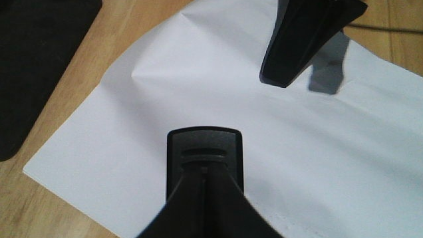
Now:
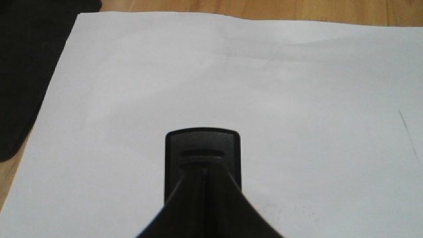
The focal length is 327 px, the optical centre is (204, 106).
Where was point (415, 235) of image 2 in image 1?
[416, 234]
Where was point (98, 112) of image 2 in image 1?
[99, 112]
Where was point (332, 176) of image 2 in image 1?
[333, 176]
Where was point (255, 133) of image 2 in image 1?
[257, 133]
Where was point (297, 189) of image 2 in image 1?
[299, 189]
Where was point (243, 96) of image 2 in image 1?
[244, 95]
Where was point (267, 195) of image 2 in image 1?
[268, 194]
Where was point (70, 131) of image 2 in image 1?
[71, 130]
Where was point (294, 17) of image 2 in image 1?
hidden
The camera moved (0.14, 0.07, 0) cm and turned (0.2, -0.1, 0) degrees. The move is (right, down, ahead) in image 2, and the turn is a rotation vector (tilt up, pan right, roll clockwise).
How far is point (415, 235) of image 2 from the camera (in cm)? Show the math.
Same point in image 1: (416, 234)
Lens distortion: small
Corrected for the turn = (416, 234) rotated by (-0.2, 0.1, 0) degrees = (417, 235)
Parallax in x = 417 - 415 = 2 px, too small to triangulate
Depth by eye: about 19.5 cm
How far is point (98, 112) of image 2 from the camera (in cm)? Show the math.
Same point in image 1: (99, 112)
Lens distortion: small
Corrected for the turn = (99, 112) rotated by (-0.2, 0.1, 0) degrees = (100, 113)
Parallax in x = 100 - 98 = 2 px, too small to triangulate
Depth by eye: about 27.7 cm
